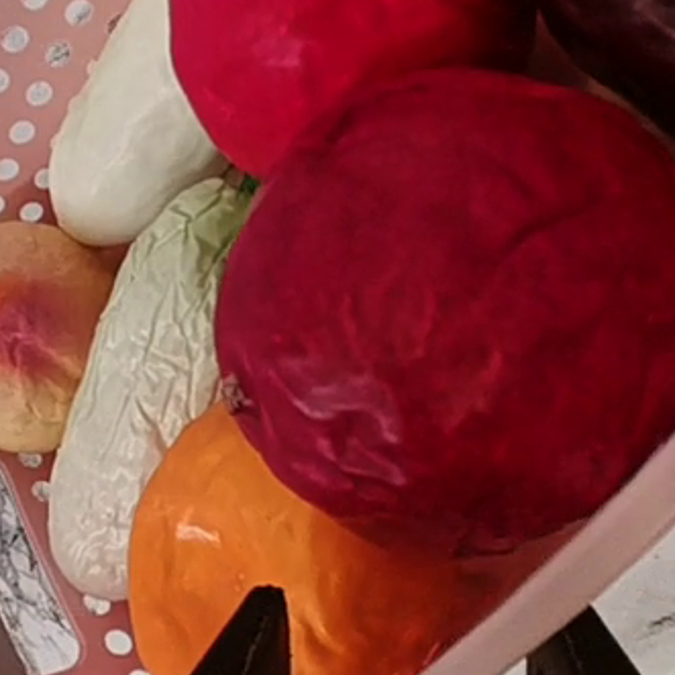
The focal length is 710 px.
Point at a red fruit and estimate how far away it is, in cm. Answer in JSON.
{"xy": [470, 310], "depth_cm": 7.7}
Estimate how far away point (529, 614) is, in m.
0.075
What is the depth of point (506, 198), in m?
0.081
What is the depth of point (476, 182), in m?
0.082
